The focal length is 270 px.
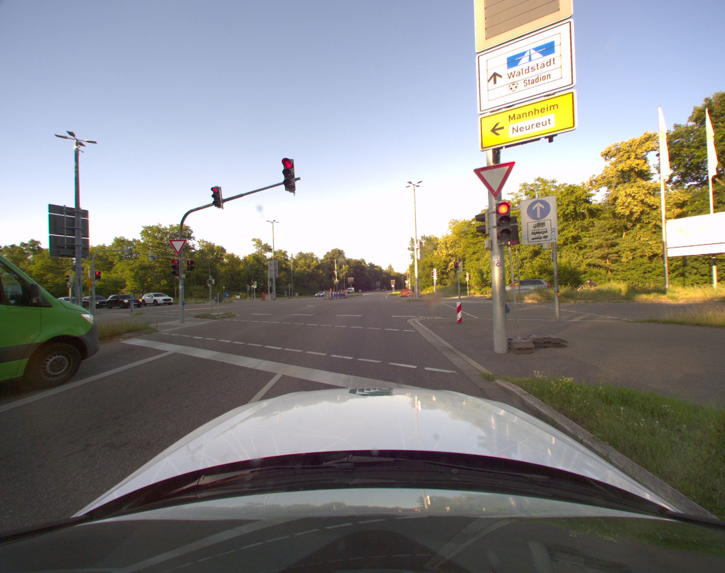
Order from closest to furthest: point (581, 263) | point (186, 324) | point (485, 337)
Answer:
point (485, 337)
point (186, 324)
point (581, 263)

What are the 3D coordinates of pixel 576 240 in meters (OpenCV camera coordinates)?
(31.88, -6.73, 41.30)

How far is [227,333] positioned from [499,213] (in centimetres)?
894

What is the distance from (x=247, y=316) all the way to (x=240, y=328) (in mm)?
5180

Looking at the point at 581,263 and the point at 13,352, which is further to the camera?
the point at 581,263

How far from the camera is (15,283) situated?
390 centimetres

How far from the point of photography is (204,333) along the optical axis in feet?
31.3

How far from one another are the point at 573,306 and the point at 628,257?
3017 centimetres

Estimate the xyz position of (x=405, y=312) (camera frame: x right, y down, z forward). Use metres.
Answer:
(2.03, 1.46, 14.57)

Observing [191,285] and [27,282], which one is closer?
[27,282]

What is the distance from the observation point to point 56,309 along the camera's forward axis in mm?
4414

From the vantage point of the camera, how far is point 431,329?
915 centimetres

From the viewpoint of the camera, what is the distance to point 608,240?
126 ft

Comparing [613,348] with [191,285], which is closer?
[613,348]

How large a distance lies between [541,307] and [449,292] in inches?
1344

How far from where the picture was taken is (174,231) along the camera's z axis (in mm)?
68600

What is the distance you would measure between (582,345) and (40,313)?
1003 cm

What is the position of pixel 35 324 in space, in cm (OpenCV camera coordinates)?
(-506, 59, 413)

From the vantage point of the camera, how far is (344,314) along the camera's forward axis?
15080mm

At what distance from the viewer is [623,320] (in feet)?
31.5

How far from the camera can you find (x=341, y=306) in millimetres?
20448

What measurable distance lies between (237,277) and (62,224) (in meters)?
46.2

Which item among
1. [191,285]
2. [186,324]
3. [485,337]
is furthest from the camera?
[191,285]
